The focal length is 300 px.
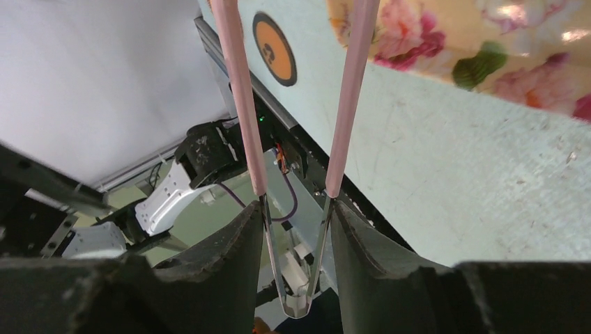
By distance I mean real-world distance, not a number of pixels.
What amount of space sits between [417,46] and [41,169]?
285 millimetres

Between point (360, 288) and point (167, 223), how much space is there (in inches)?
21.38

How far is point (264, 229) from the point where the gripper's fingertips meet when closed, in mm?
23

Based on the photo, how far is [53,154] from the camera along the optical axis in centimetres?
65.3

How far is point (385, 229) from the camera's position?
0.33 metres

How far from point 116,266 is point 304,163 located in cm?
40.4

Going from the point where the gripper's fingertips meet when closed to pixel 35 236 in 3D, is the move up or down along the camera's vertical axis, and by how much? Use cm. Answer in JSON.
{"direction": "down", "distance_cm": 4.2}

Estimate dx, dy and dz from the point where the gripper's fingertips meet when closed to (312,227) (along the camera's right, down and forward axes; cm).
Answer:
(3.2, 11.0, 49.2)

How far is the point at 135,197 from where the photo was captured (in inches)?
32.02

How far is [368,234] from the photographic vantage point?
0.309 feet

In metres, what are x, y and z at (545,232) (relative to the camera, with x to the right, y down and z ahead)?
(0.127, 0.034, 0.152)

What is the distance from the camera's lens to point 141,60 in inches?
24.27

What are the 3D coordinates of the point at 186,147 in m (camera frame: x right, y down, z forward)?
(-0.164, -0.030, 0.439)

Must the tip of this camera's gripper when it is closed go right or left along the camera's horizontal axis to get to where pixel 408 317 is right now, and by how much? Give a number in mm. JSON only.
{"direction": "right", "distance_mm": 19}

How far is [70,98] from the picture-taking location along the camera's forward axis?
0.59m

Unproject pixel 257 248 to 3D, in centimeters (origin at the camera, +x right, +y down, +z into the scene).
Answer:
(-1.6, 3.2, 11.6)

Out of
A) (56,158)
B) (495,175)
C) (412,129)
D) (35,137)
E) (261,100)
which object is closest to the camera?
(495,175)

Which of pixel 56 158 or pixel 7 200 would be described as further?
pixel 56 158

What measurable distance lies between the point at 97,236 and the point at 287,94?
40.3 centimetres

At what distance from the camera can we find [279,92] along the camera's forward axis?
1.286ft

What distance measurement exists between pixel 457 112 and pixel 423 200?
93 millimetres

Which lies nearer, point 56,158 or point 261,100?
point 261,100

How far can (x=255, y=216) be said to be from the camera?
11.7 centimetres

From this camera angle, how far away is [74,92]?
1.927 feet

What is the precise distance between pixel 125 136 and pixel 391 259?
78.9cm

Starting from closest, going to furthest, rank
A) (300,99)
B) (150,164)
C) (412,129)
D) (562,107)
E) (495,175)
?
1. (562,107)
2. (495,175)
3. (412,129)
4. (300,99)
5. (150,164)

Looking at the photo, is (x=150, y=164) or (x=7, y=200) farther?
(x=150, y=164)
